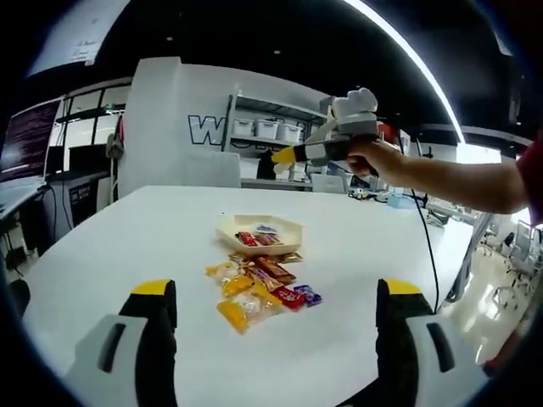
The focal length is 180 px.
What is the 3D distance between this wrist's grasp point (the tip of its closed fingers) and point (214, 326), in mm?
127

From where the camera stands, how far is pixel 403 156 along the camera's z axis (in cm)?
22.6

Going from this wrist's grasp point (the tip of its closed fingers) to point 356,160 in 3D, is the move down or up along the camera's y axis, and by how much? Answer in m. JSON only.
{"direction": "up", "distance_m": 0.124}

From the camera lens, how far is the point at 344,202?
117.8 centimetres

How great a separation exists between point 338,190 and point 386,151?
1525 millimetres

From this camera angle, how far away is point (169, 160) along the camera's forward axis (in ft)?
7.61

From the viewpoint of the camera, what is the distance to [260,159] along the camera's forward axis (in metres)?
2.76

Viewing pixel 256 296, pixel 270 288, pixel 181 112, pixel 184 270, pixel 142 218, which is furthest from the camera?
pixel 181 112

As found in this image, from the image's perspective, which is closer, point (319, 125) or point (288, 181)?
point (288, 181)

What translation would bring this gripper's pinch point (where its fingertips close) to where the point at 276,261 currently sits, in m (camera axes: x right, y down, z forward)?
(0.005, 0.062, 0.213)

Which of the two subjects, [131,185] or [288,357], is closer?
[288,357]

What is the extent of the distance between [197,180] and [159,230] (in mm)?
910

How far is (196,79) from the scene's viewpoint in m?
2.19

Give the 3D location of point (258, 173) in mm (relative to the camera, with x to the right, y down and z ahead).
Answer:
(-255, -467, 2711)

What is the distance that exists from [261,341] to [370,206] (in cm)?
122.0

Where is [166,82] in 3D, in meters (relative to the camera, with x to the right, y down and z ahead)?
(-1.676, -1.877, 1.915)

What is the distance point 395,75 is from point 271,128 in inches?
97.58

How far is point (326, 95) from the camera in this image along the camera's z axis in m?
3.21

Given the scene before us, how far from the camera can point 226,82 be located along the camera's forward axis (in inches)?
95.79

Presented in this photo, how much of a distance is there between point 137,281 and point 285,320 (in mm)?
231

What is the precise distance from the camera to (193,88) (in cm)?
221.0

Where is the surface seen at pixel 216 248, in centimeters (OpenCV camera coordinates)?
(-12.7, 9.6, 36.8)

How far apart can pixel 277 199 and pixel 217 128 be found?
2184 mm

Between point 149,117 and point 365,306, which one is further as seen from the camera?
point 149,117

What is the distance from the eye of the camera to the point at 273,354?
5.59 inches

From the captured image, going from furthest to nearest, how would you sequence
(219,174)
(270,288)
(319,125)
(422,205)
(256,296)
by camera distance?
(319,125) > (422,205) > (219,174) > (270,288) > (256,296)

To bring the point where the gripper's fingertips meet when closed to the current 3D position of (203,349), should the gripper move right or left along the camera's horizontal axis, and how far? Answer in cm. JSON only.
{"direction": "left", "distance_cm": 7.3}
